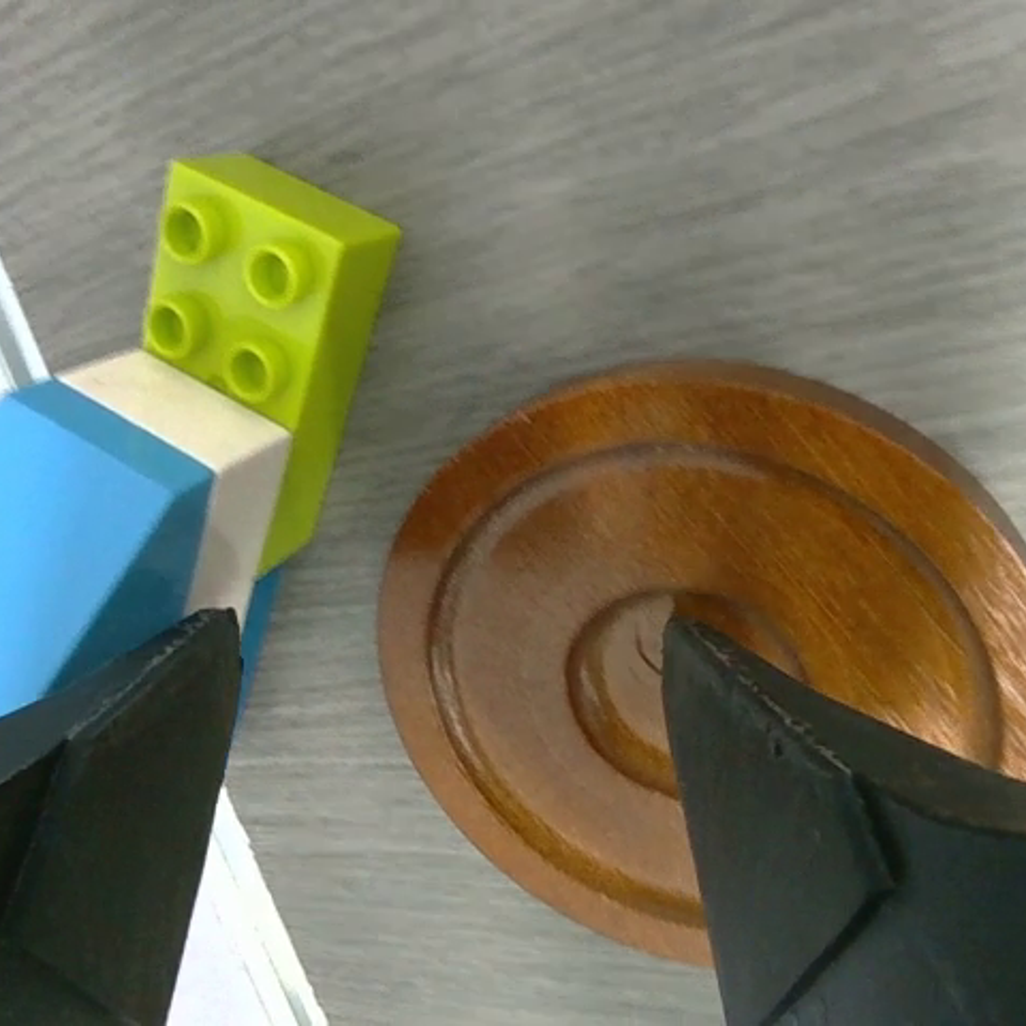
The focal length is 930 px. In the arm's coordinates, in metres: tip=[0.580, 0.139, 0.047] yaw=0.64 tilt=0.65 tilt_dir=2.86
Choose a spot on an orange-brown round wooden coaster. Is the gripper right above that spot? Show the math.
Orange-brown round wooden coaster: at (706, 490)
Going straight down, the gripper lands at: (479, 598)
Error right in the image ≈ 0.037 m
Error up in the image ≈ 0.026 m
Image right, in the arm's axes = (cos(yaw), sin(yaw)) = (cos(0.64), sin(0.64)) = (0.802, 0.597)
Image up, in the arm's axes = (-sin(yaw), cos(yaw)) = (-0.597, 0.802)
Move = error right × image right + error up × image up = 0.037 × (0.802, 0.597) + 0.026 × (-0.597, 0.802) = (0.014, 0.043) m
New position = tip + move = (0.580, 0.139) + (0.014, 0.043) = (0.594, 0.182) m
Length of the move = √(0.014² + 0.043²) = 0.045 m
Lined up (within 0.02 m)? 0.045 ≥ 0.02, so no
